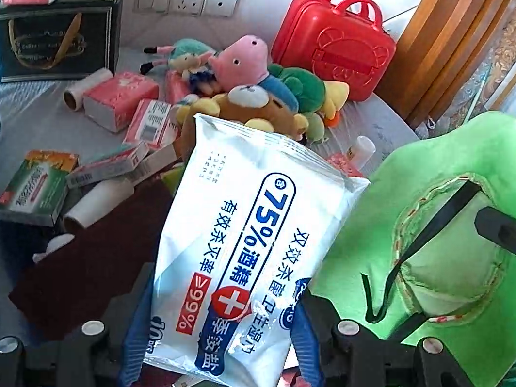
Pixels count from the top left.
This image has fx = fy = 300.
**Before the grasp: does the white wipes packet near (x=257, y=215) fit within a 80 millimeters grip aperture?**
Yes

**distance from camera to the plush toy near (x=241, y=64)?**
Approx. 461 millimeters

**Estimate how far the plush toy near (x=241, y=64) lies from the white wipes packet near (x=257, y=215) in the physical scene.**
Approx. 428 millimeters

